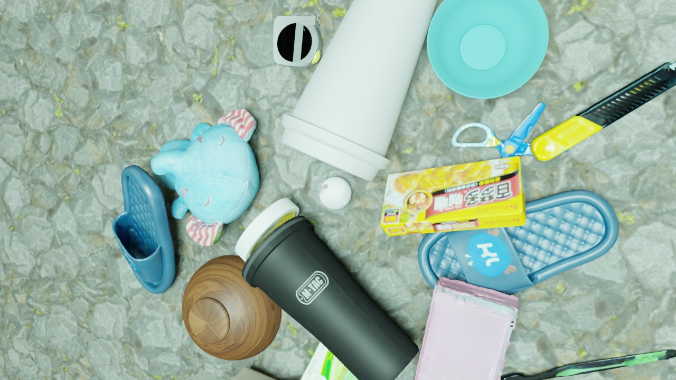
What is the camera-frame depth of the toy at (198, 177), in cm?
63.4
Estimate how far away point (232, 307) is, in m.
0.619
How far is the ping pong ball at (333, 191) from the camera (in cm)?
60.2
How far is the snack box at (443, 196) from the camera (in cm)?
53.5
